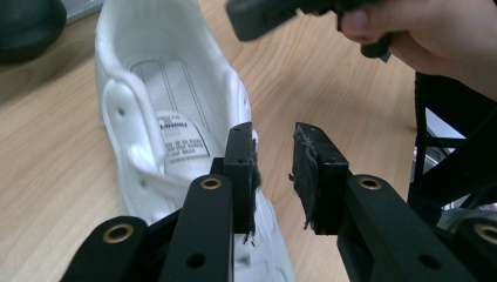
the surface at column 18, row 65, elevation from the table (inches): 0.0
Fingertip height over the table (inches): 4.0
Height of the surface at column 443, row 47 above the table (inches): 4.7
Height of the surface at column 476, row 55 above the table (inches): 5.0
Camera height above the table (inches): 7.7
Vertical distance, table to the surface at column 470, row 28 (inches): 5.5
